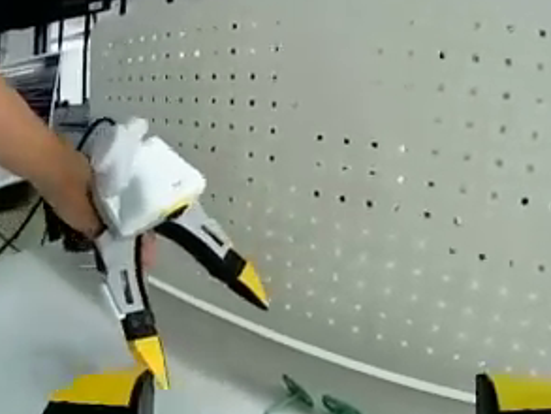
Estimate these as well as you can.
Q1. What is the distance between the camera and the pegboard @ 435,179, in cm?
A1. 30.0

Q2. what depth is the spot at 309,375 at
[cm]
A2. 38.0

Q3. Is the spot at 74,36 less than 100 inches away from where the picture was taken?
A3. no

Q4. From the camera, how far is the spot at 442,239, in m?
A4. 0.307

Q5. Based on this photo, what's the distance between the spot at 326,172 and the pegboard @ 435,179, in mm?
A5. 98

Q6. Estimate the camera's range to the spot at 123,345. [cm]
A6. 41.0

